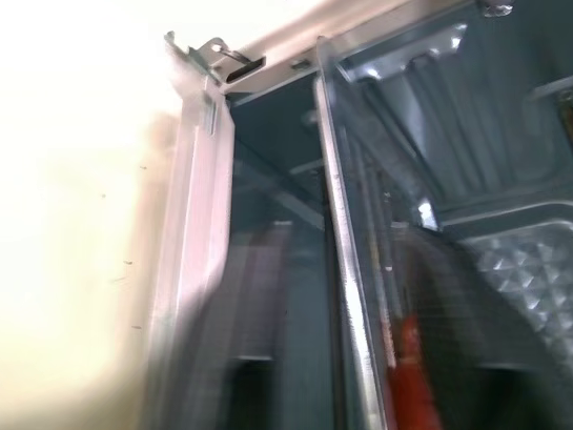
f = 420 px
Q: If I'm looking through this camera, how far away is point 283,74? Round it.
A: 7 inches
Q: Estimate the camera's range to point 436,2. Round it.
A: 6 inches
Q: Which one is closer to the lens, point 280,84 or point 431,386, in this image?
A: point 431,386
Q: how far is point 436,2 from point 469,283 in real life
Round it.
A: 4 inches
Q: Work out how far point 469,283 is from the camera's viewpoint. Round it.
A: 3 inches
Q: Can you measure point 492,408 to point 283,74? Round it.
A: 6 inches
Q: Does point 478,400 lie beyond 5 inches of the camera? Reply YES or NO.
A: NO
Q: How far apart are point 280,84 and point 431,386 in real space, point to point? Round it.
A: 5 inches
